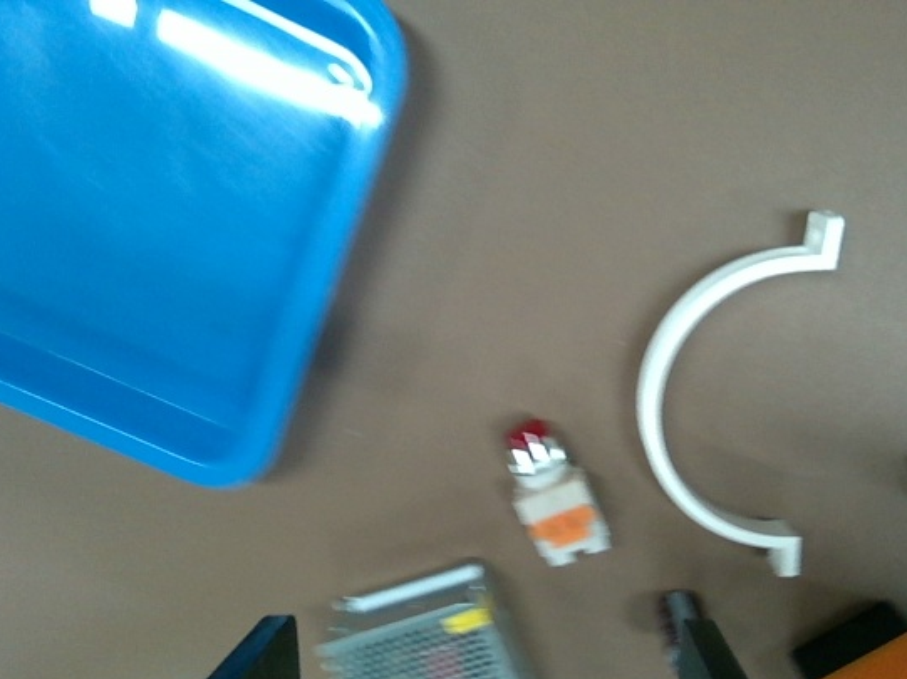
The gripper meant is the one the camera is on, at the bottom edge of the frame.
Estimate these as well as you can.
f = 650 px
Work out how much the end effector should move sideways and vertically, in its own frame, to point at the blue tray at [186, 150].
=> 0.168 m to the left; 0.181 m up.
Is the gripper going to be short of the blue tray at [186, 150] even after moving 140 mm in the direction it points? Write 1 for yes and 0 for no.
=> 1
